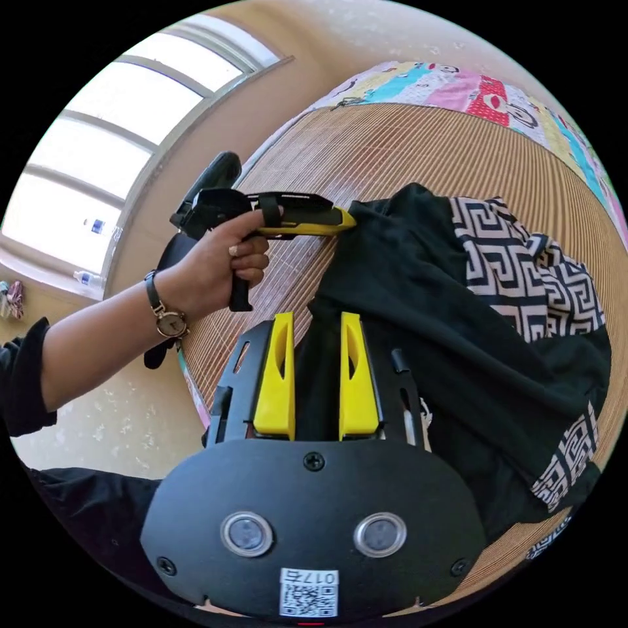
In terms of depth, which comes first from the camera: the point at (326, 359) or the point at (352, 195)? the point at (326, 359)
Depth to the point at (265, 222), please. 6.3 in
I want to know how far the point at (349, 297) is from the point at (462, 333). 4.4 in
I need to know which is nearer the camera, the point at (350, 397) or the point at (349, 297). the point at (350, 397)
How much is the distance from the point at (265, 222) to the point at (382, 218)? 5.1 in
